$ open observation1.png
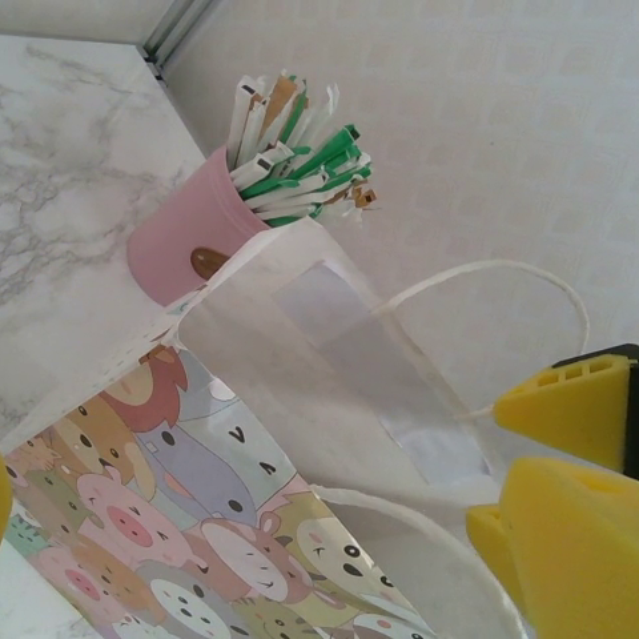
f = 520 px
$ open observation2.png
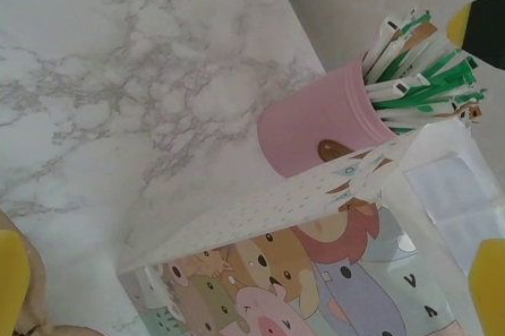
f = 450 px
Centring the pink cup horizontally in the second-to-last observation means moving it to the right.
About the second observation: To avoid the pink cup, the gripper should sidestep left.
